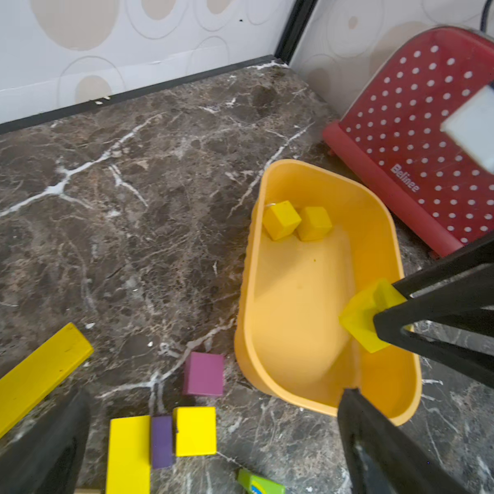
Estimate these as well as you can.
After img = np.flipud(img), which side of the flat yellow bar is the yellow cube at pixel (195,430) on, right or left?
right

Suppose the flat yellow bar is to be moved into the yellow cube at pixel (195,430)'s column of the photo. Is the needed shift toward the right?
yes

